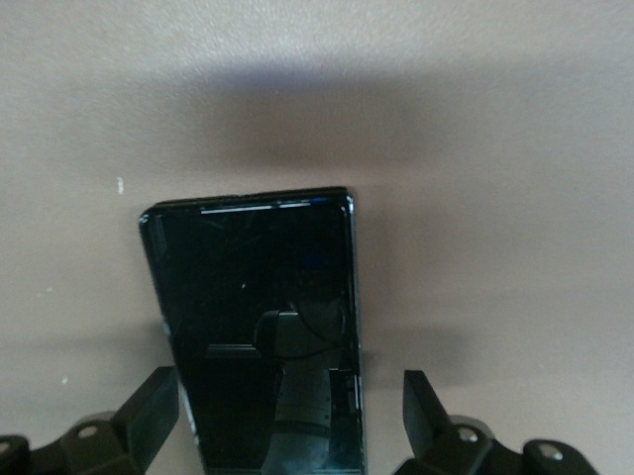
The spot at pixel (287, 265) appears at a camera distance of 129 millimetres.
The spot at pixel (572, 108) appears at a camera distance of 120 millimetres.
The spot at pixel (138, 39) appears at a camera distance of 112 millimetres.
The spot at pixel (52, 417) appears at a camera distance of 165 millimetres.
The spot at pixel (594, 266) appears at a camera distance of 141 millimetres.
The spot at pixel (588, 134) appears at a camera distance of 123 millimetres.
